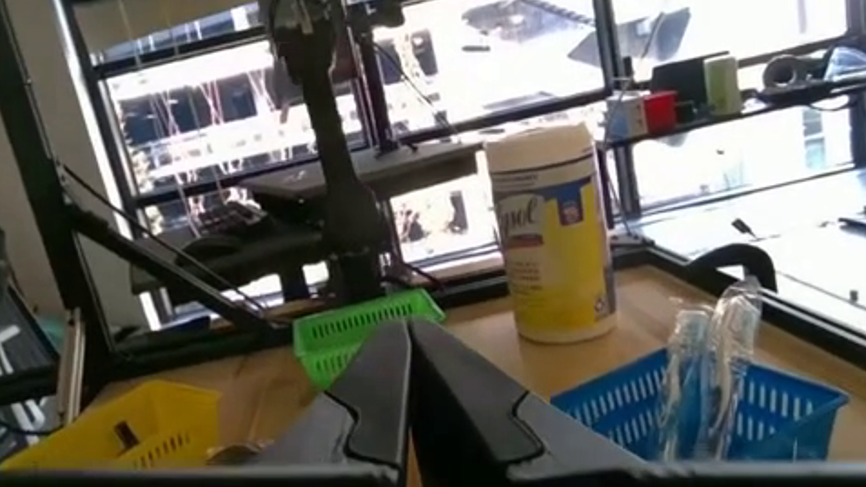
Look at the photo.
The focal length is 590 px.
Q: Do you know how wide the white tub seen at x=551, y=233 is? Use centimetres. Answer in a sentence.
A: In reality, the white tub seen at x=551, y=233 is 10.3cm wide.
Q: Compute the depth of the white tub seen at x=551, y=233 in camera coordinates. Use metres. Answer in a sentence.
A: In this image, the depth of the white tub seen at x=551, y=233 is roughly 0.559m.
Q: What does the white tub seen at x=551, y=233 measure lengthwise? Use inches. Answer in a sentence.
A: End to end, the white tub seen at x=551, y=233 spans about 8.4in.
